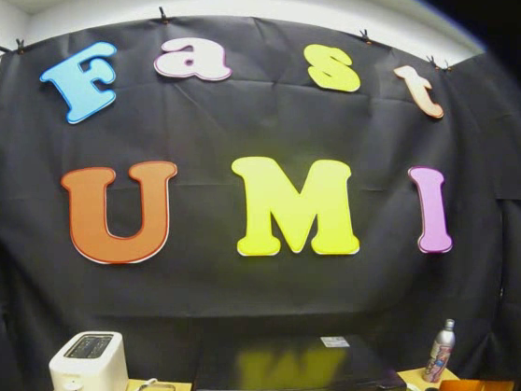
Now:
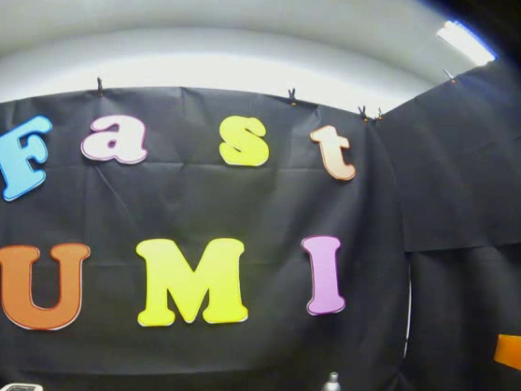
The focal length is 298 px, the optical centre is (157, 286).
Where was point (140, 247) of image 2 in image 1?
[236, 164]
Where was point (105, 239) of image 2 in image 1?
[194, 156]
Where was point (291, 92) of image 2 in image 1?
[364, 33]
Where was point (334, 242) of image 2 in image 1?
[438, 176]
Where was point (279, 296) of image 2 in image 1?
[390, 228]
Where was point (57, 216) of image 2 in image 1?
[134, 135]
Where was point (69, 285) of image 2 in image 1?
[153, 208]
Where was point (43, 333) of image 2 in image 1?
[122, 268]
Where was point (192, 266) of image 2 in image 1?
[297, 187]
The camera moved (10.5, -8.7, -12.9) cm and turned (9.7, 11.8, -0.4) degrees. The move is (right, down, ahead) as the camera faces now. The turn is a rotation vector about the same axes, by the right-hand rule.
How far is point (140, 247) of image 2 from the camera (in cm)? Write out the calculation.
Same point in image 1: (236, 164)
Lens distortion: too large to triangulate
Estimated depth ~ 87.4 cm
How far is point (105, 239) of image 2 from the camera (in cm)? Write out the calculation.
Same point in image 1: (194, 156)
Lens distortion: too large to triangulate
Estimated depth ~ 87.5 cm
